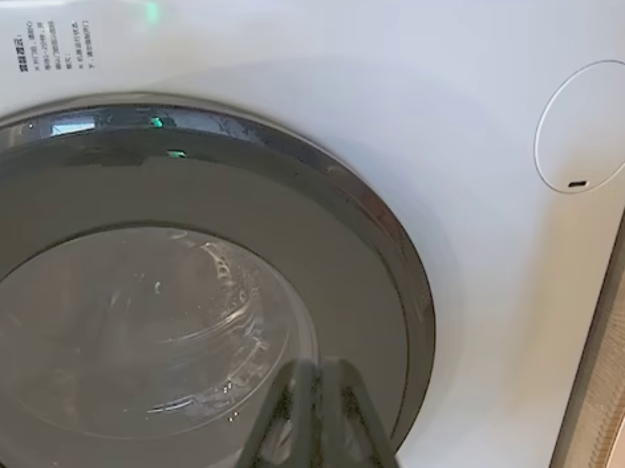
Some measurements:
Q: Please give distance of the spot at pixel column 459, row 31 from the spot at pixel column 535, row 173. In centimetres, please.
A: Straight line: 14.5 cm.
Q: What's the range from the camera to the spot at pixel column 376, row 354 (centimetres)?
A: It's roughly 56.1 cm from the lens.
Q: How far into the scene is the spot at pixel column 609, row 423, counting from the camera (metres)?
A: Depth: 0.480 m.
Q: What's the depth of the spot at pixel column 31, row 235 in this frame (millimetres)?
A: Roughly 445 mm from the viewpoint.
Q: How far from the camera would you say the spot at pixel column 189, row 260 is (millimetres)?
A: The spot at pixel column 189, row 260 sits about 530 mm away.
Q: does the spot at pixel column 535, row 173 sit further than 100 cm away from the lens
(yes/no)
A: No
